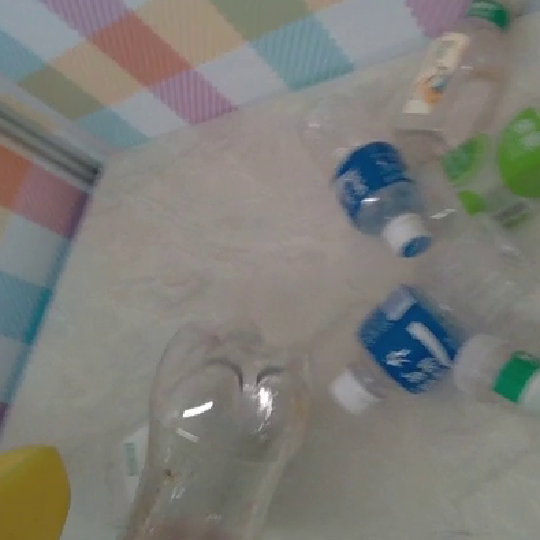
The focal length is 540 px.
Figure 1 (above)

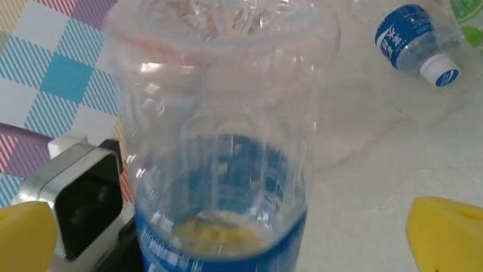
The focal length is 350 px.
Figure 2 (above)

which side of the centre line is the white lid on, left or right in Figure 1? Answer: Right
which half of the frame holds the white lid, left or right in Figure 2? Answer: Right
